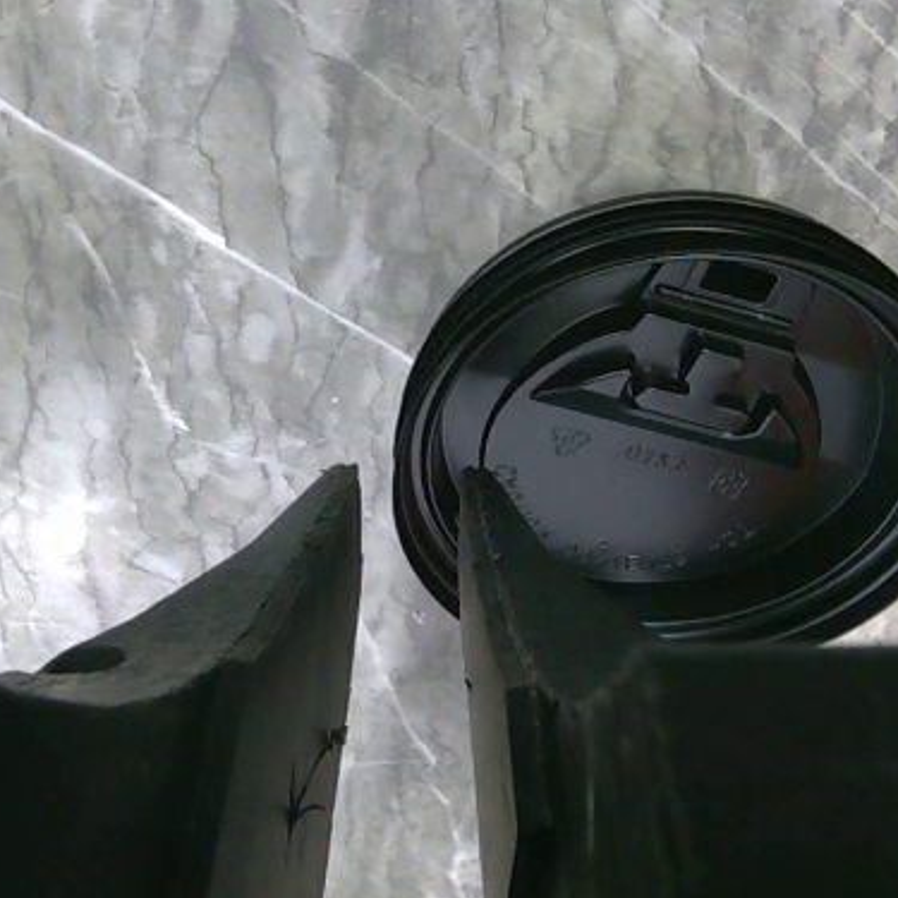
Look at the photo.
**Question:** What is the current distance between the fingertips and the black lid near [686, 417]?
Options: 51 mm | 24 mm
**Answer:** 51 mm

